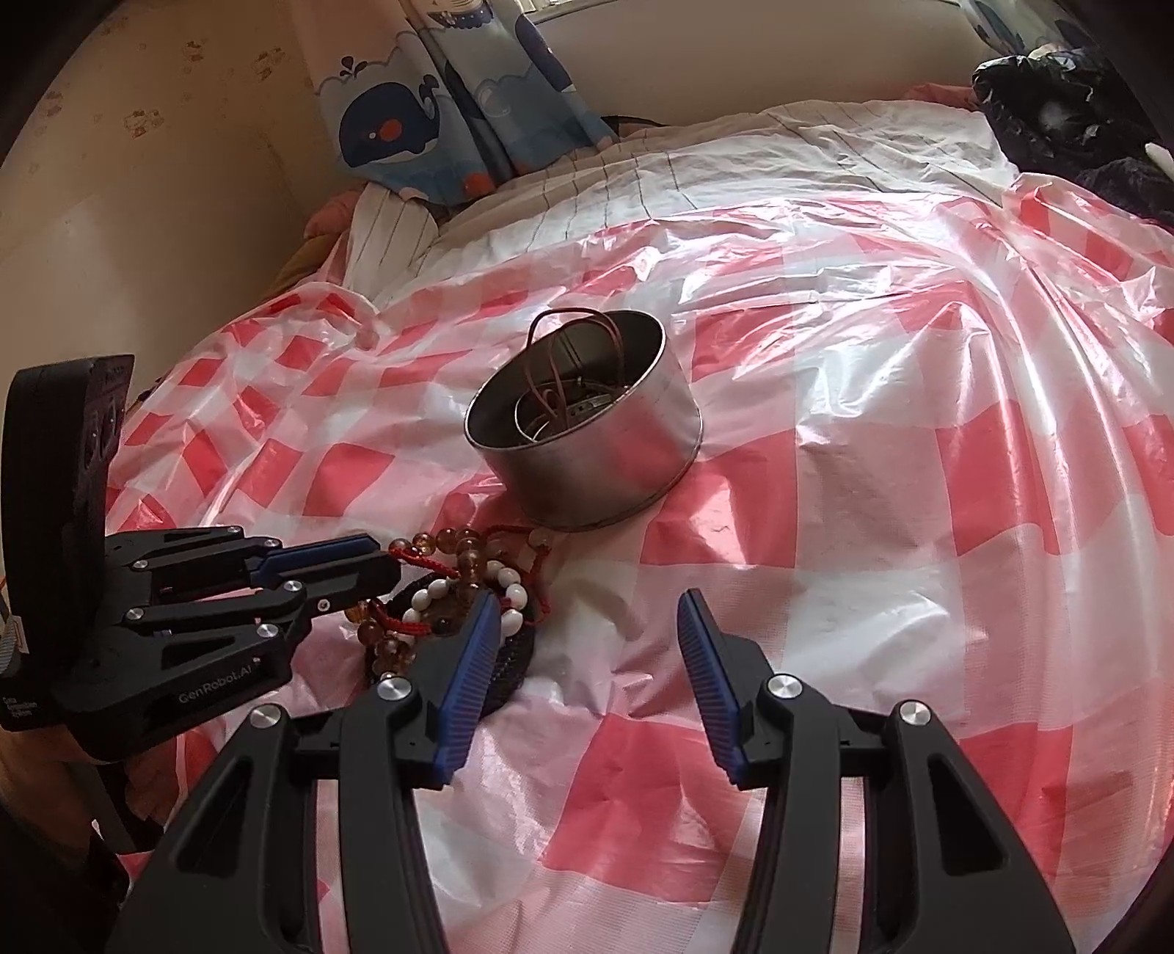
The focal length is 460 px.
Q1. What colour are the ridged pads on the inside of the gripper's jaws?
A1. Dark blue

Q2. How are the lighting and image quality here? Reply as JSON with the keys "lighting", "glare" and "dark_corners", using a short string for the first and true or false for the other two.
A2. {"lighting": "daylight from the back of the scene", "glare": true, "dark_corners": true}

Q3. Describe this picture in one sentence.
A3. Two black grippers reach over a checked plastic sheet on which sit an open round metal container and a pile of beaded strings, with patterned curtains and striped fabric behind.

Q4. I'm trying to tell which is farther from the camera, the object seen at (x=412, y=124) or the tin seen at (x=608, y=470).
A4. The object seen at (x=412, y=124)

